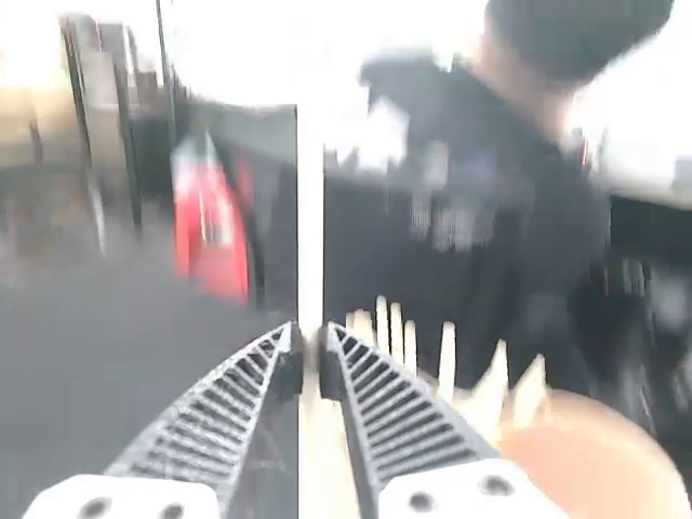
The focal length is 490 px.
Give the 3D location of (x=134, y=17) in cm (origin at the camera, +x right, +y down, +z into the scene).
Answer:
(-79.3, -91.1, 190.6)

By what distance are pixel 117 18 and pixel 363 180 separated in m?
1.811

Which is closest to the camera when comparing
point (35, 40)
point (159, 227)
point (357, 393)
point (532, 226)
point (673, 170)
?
point (357, 393)

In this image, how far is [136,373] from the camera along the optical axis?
1.473ft

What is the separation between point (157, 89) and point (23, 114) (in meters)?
0.523

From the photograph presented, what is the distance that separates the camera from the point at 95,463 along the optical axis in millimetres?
364

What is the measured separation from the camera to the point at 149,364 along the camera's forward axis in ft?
1.510

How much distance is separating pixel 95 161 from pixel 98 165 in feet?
0.069

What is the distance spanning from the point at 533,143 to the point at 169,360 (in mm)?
429

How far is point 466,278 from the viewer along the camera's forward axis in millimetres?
551

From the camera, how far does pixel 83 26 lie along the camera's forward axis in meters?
1.881

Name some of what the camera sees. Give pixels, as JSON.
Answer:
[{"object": "single wooden chopstick", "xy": [310, 216]}]

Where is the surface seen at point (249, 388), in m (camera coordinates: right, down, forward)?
(-0.018, 0.028, 0.100)

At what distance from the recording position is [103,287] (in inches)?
22.29

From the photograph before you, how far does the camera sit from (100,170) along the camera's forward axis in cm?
209.1

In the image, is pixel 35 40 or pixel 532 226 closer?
pixel 532 226

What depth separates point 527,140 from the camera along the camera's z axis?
1.702 feet

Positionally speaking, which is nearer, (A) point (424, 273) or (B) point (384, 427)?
(B) point (384, 427)
